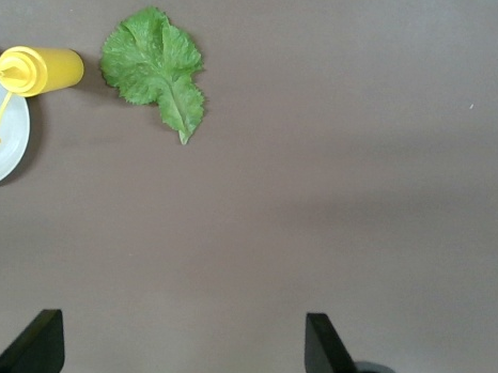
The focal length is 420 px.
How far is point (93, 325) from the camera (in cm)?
63.1
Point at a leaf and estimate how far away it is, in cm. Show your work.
Pixel: (152, 58)
Opposite edges: (113, 32), (203, 101)
Apparent size = √((203 - 113)² + (101 - 32)²) = 113 px
True size ≈ 14.0 cm
Distance from the camera = focal length × true size / apparent size = 420 × 14.0 / 113 = 52.0 cm
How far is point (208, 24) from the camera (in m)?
0.515
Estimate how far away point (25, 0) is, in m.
0.504
